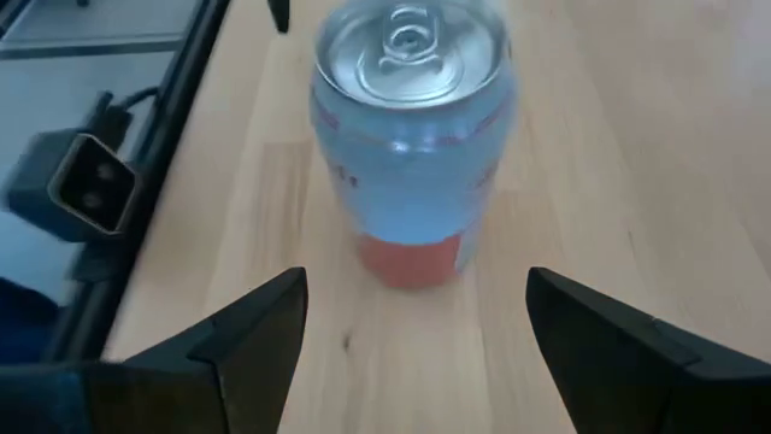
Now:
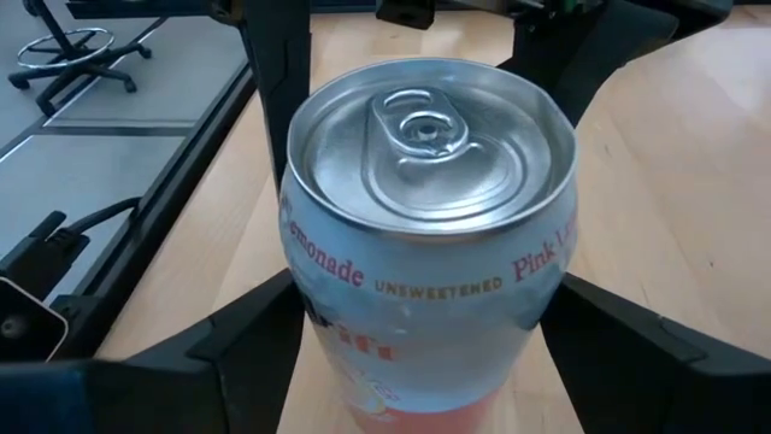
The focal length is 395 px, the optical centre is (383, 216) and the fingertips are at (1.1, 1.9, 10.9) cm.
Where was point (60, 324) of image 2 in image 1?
[132, 175]
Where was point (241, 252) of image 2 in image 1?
[253, 126]
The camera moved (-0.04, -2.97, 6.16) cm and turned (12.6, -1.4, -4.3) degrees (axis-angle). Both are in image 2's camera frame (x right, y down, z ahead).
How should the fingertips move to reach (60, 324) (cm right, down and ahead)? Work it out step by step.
In image 1: (132, 175)
Lens distortion: small
Corrected for the turn = (132, 175) rotated by (-12.6, 1.4, 4.3) degrees = (147, 244)
Parallax in x = 147 − 60 = 87 px
Pixels from centre = 147 − 383 = -236 px
Depth = (focal length × move right − pixels from centre × move ahead) ÷ parallax = (395 × (-0.04) − (-236) × 6.16) ÷ 87 = (-15.8 − (-1453.76)) ÷ 87 = 1437.96 ÷ 87 = 16.5 cm
Right of the camera ≈ -13.7 cm
Down from the camera ≈ 4.6 cm
Offset = (right, down, depth) − fingertips = (-13.7, 4.6, 16.5) − (1.1, 1.9, 10.9) = (-14.8, 2.7, 5.6) cm
Would closing now pinch that exact spot? no
